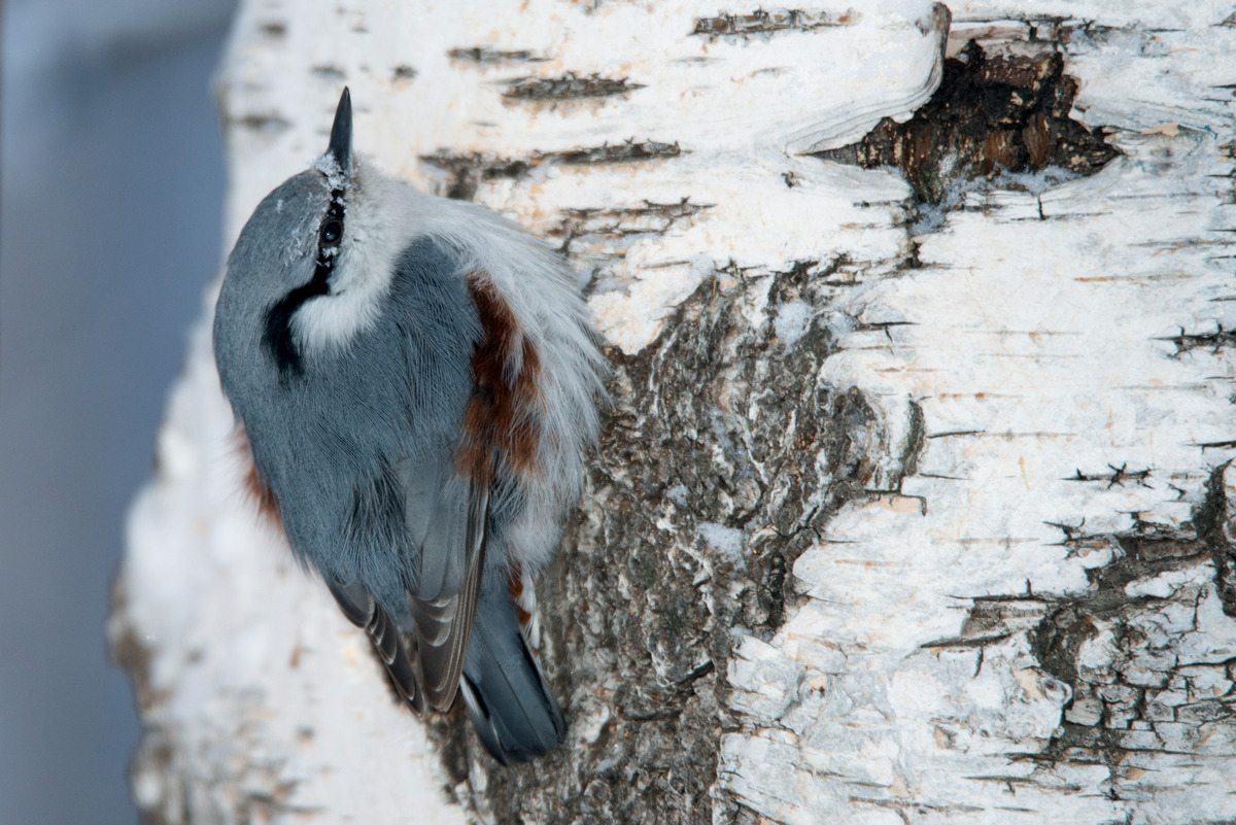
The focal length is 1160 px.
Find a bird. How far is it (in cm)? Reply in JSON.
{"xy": [416, 423], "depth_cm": 20.8}
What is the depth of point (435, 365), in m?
0.209
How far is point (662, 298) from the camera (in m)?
0.192
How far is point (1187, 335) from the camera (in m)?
0.164
